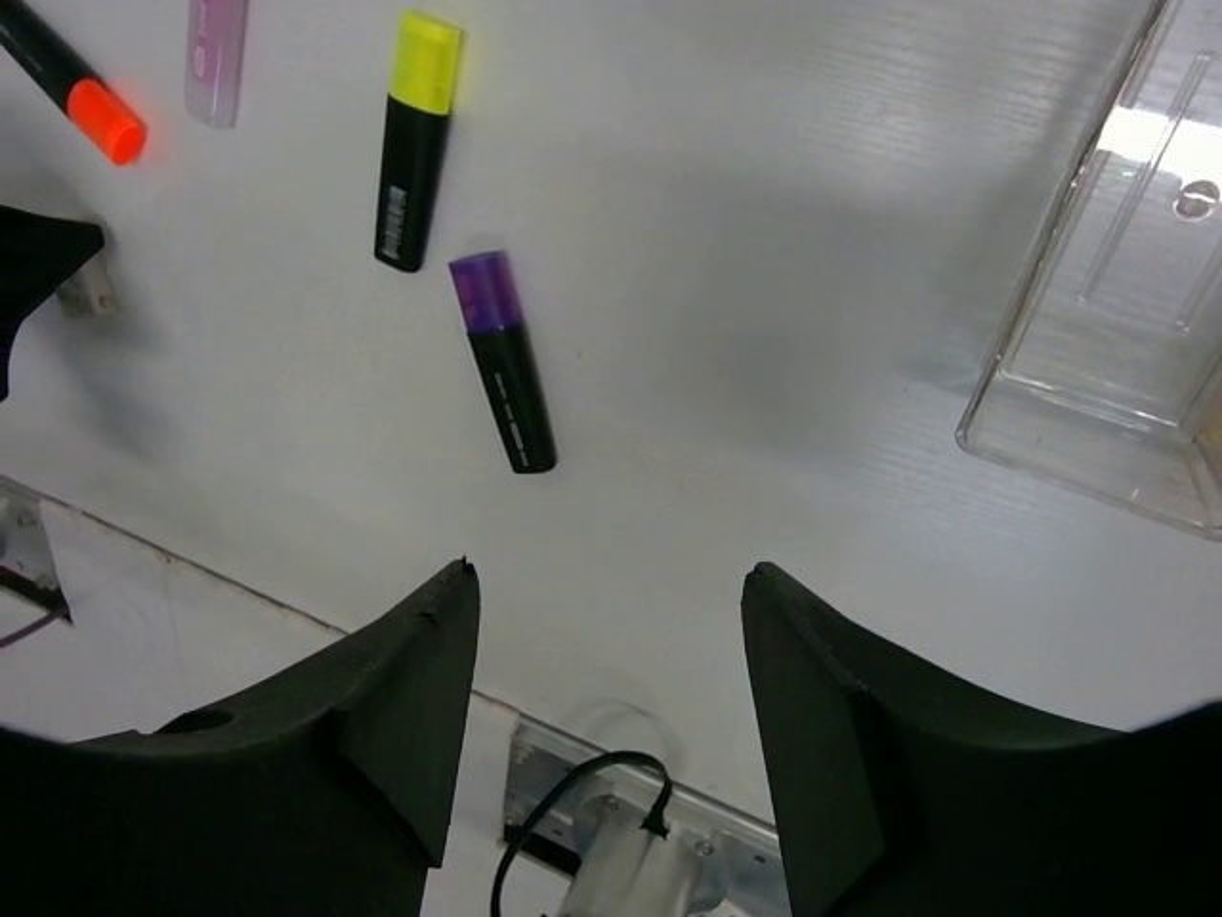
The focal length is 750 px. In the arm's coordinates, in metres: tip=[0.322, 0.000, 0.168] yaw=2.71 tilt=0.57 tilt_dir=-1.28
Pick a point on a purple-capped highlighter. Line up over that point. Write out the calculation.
Purple-capped highlighter: at (485, 287)
Spot straight below the gripper: (791, 342)
Offset right in the image ≈ -0.132 m
Offset up in the image ≈ 0.015 m
Image right, in the arm's axes = (cos(yaw), sin(yaw)) = (cos(2.71), sin(2.71)) = (-0.908, 0.418)
Image up, in the arm's axes = (-sin(yaw), cos(yaw)) = (-0.418, -0.908)
Move = offset right · image right + offset up · image up = -0.132 · (-0.908, 0.418) + 0.015 · (-0.418, -0.908) = (0.114, -0.069) m
New position = tip + move = (0.322, 0.000) + (0.114, -0.069) = (0.436, -0.069) m
Distance to move = √(0.114² + (-0.069)²) = 0.133 m
Lined up before the move (within 0.02 m)? 0.133 ≥ 0.02, so no
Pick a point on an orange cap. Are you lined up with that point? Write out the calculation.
Orange cap: at (100, 113)
Spot straight below the gripper: (791, 342)
Offset right in the image ≈ -0.347 m
Offset up in the image ≈ 0.087 m
Image right, in the arm's axes = (cos(yaw), sin(yaw)) = (cos(2.71), sin(2.71)) = (-0.908, 0.418)
Image up, in the arm's axes = (-sin(yaw), cos(yaw)) = (-0.418, -0.908)
Move = offset right · image right + offset up · image up = -0.347 · (-0.908, 0.418) + 0.087 · (-0.418, -0.908) = (0.279, -0.224) m
New position = tip + move = (0.322, 0.000) + (0.279, -0.224) = (0.601, -0.224) m
Distance to move = √(0.279² + (-0.224)²) = 0.358 m
Lined up (within 0.02 m)? 0.358 ≥ 0.02, so no
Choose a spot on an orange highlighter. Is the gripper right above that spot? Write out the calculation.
Orange highlighter: at (52, 65)
Spot straight below the gripper: (791, 342)
Offset right in the image ≈ -0.371 m
Offset up in the image ≈ 0.108 m
Image right, in the arm's axes = (cos(yaw), sin(yaw)) = (cos(2.71), sin(2.71)) = (-0.908, 0.418)
Image up, in the arm's axes = (-sin(yaw), cos(yaw)) = (-0.418, -0.908)
Move = offset right · image right + offset up · image up = -0.371 · (-0.908, 0.418) + 0.108 · (-0.418, -0.908) = (0.292, -0.253) m
New position = tip + move = (0.322, 0.000) + (0.292, -0.253) = (0.614, -0.253) m
Distance to move = √(0.292² + (-0.253)²) = 0.386 m
Lined up (within 0.02 m)? 0.386 ≥ 0.02, so no
